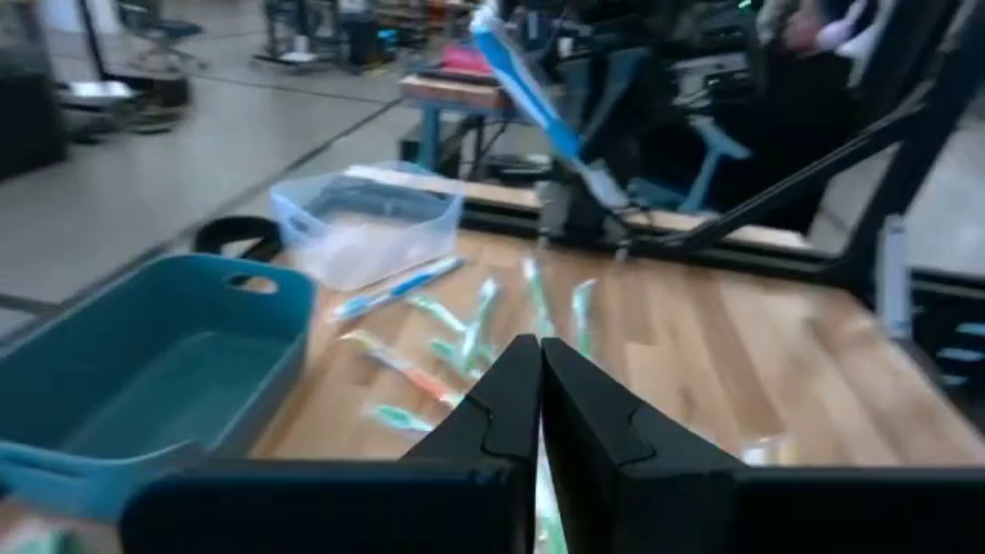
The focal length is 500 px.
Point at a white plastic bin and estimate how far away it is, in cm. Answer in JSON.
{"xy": [357, 216], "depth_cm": 70.7}
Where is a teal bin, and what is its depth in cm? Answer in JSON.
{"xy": [145, 385], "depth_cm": 39.5}
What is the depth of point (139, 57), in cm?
451.4
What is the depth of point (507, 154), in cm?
300.0
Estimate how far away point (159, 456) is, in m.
0.257
